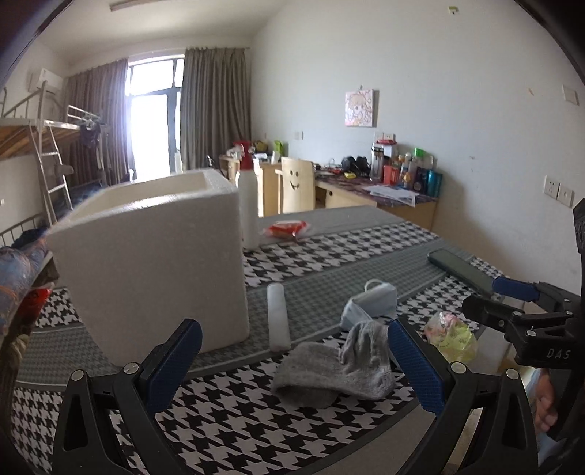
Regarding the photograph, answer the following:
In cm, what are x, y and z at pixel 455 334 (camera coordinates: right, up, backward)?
(18.2, -9.1, -19.5)

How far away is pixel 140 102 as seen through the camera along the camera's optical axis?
235.0cm

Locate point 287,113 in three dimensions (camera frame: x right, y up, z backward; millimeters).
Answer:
(-75, 1633, -2254)

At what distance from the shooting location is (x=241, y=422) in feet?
0.477

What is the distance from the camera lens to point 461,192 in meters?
0.933

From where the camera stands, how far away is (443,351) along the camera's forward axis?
0.626 feet

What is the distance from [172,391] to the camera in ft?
0.223

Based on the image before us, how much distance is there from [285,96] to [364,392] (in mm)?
2867

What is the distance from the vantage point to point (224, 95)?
289.2cm

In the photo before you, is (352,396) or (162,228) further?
(352,396)

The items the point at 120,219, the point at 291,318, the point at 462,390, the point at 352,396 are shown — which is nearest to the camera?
the point at 462,390

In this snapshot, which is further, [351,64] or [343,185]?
[351,64]

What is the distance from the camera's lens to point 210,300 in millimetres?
184

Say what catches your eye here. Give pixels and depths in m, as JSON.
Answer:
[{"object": "white cylinder", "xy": [278, 316], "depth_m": 0.256}, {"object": "dark phone", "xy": [461, 270], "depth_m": 0.346}, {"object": "white foam box", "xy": [157, 263], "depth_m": 0.147}, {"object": "white bottle", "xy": [249, 208], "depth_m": 0.382}, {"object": "houndstooth table", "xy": [227, 420], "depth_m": 0.146}, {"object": "pale blue face mask", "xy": [371, 301], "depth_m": 0.246}]

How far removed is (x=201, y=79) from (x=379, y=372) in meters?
4.079

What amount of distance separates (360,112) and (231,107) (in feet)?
8.704

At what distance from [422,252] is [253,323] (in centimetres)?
38.2

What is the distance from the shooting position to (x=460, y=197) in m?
0.945
